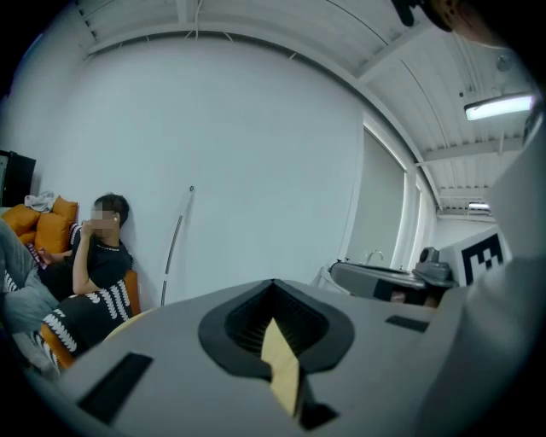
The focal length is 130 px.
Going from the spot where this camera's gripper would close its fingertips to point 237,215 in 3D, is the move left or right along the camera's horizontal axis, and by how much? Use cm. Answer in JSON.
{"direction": "left", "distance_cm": 20.7}

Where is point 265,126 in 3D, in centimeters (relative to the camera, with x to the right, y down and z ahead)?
(-4.3, -59.2, 72.5)

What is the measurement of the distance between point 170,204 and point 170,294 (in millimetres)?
568

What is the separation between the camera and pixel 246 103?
2.212ft

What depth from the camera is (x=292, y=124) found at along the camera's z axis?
773 millimetres

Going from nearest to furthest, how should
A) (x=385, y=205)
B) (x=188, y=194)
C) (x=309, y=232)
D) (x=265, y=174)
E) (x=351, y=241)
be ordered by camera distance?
(x=188, y=194) → (x=265, y=174) → (x=309, y=232) → (x=351, y=241) → (x=385, y=205)

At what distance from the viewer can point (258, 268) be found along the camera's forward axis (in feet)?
2.530

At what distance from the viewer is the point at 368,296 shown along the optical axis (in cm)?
10.0

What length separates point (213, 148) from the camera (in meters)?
0.651

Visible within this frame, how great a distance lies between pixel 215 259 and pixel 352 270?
72.8 centimetres

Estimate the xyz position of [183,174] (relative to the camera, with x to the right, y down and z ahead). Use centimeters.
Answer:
(-49.3, -24.6, 61.4)

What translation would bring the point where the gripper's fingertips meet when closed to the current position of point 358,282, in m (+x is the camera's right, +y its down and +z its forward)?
(0.085, 0.016, 0.006)

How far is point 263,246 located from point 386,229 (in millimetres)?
1440

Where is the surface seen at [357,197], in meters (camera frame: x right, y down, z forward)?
(0.722, -0.179, 0.976)

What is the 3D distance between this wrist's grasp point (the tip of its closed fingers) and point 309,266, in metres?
0.861

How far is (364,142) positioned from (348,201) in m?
0.770

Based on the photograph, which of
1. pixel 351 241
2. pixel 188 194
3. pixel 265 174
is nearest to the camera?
pixel 188 194

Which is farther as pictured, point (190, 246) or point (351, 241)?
point (351, 241)

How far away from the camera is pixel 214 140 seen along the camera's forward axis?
2.120 feet

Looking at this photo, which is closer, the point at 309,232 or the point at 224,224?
the point at 224,224

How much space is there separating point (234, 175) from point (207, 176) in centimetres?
14.9

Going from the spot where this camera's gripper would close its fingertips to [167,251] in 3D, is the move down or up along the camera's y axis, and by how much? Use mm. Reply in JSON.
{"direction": "down", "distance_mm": 137}

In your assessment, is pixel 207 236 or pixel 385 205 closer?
pixel 207 236

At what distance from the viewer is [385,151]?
47.34 inches

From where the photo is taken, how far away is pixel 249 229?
741 millimetres

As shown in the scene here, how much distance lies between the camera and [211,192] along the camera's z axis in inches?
26.29

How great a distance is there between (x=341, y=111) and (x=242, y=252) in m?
1.457
